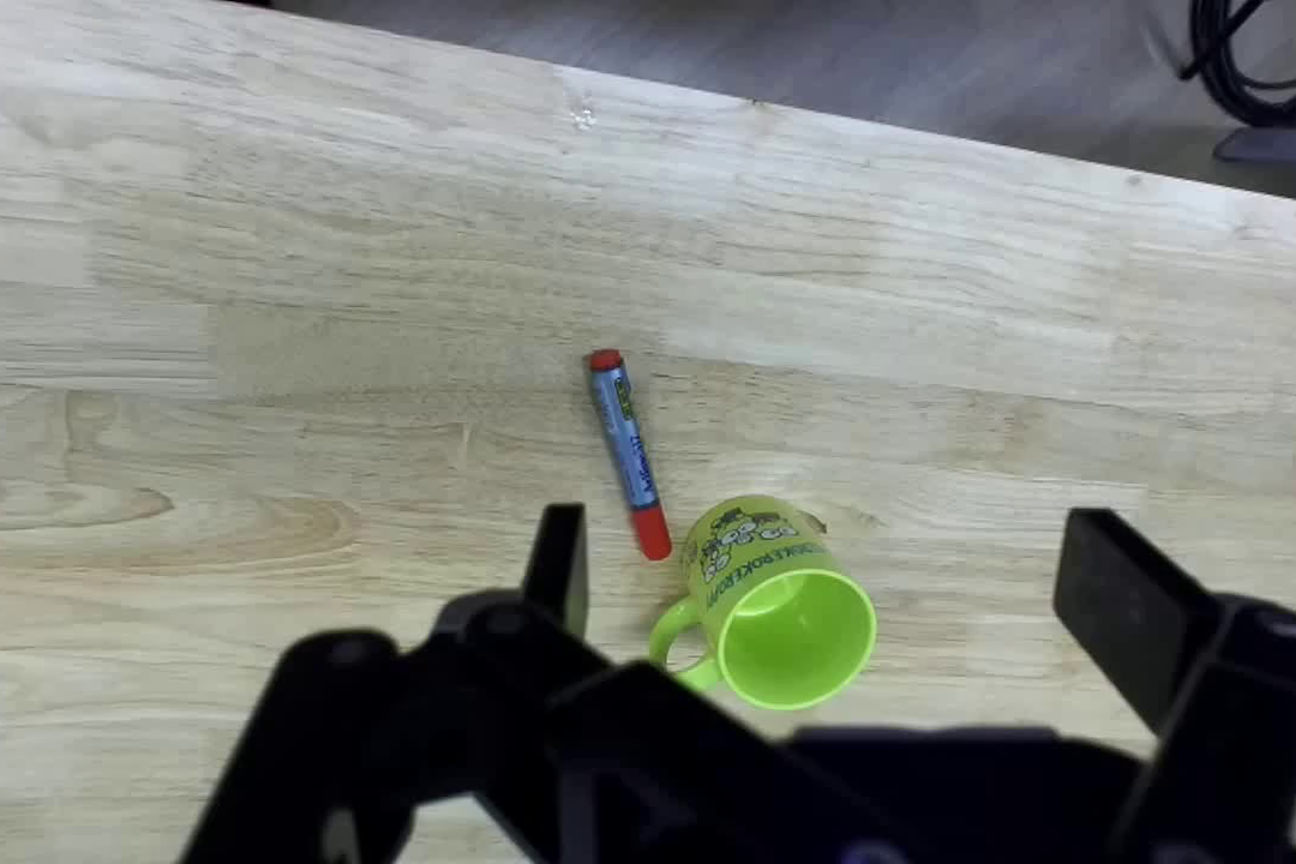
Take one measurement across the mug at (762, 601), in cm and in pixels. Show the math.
Physical size ≈ 10.8 cm
Edges: (687, 575), (875, 642)
Apparent size = √((875 − 687)² + (642 − 575)²) = 200 px
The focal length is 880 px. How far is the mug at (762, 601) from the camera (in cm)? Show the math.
Depth = focal length × physical size ÷ apparent size = 880 × 10.8 ÷ 200 = 47.5 cm
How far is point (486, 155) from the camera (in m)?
0.437
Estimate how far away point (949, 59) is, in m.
1.424
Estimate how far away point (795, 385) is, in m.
0.512
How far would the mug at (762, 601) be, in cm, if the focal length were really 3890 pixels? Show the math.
Depth = focal length × physical size ÷ apparent size = 3890 × 10.8 ÷ 200 = 210.1 cm
